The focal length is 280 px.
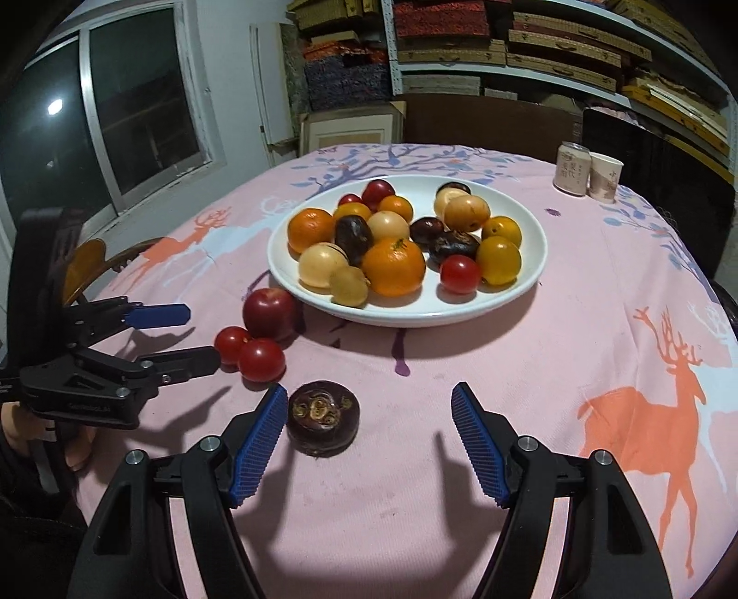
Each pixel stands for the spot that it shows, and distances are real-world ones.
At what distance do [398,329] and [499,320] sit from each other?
7.6 cm

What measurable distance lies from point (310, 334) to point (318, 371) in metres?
0.034

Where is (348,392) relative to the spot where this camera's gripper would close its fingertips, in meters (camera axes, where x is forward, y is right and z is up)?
(0.016, -0.013, -0.005)

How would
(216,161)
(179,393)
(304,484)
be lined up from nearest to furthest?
(304,484) < (179,393) < (216,161)

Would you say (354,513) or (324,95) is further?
(324,95)

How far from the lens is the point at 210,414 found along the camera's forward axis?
15.9 centimetres

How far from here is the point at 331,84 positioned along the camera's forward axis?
1.268m

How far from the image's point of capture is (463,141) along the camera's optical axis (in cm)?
111.8

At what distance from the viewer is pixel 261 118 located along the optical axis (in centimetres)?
122.0

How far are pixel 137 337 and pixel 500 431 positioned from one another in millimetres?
311

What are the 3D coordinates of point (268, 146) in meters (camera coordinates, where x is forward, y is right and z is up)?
(1.348, -0.587, 0.963)

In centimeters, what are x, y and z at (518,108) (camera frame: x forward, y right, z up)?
(90.0, 66.2, 92.3)

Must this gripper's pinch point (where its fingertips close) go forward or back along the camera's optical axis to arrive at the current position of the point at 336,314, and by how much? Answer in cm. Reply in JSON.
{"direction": "forward", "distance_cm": 4.9}

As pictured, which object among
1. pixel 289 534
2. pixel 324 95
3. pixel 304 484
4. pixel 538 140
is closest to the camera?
pixel 289 534

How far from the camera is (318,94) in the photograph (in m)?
1.342

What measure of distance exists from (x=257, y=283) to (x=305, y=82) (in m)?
1.784

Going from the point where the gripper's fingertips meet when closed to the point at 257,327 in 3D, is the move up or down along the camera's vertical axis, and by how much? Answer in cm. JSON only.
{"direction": "up", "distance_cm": 2.7}

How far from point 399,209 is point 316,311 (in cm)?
13.2

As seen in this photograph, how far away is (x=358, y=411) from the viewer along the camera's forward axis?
0.142m

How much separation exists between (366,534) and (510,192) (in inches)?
17.81

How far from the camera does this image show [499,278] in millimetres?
194

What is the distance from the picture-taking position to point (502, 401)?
0.485 ft

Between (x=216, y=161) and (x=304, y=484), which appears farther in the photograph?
(x=216, y=161)

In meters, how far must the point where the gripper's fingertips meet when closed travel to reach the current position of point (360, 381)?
0.043

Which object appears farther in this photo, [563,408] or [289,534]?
[563,408]

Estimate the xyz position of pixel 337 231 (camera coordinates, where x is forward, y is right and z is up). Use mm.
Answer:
(233, -28, 70)

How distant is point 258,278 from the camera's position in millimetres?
262
